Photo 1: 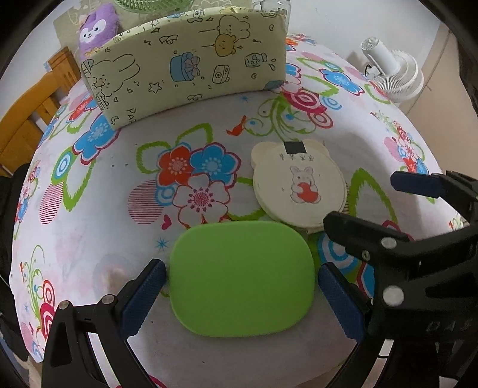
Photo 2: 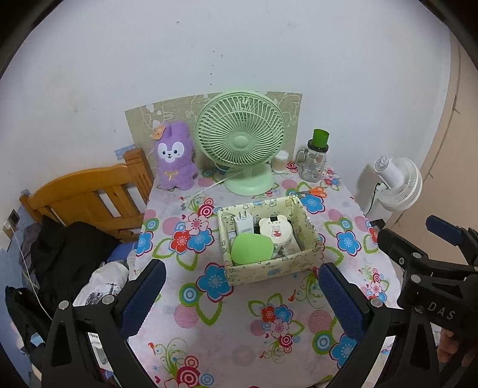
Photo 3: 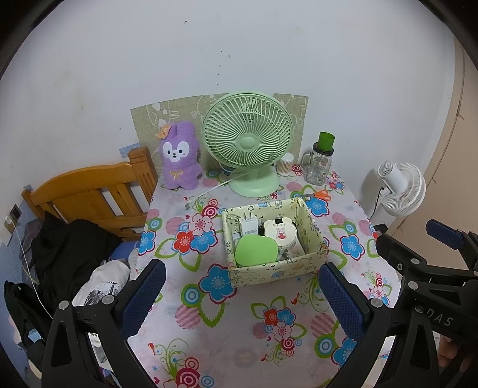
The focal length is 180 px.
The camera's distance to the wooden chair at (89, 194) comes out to 24.4 inches.
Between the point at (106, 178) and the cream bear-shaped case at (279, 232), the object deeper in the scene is the point at (106, 178).
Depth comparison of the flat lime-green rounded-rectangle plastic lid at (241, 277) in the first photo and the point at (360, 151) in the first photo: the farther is the point at (360, 151) in the first photo.
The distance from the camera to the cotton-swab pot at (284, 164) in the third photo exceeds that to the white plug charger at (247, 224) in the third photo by 8.2 inches.
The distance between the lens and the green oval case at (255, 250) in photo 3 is 14.9 inches.
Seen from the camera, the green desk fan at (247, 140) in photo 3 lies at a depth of 15.2 inches.
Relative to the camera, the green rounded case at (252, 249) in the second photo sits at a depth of 14.9 inches.
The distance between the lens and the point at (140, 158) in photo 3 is 21.4 inches.
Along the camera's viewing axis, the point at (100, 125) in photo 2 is 17.9 inches out.
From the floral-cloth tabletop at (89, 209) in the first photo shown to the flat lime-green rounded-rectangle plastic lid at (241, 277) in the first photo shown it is 5.8 inches.
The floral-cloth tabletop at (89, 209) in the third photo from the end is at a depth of 4.9 inches.
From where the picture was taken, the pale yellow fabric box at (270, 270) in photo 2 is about 13.5 inches away.
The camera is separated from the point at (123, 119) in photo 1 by 6.0 inches.
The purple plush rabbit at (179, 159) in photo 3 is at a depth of 21.0 inches.
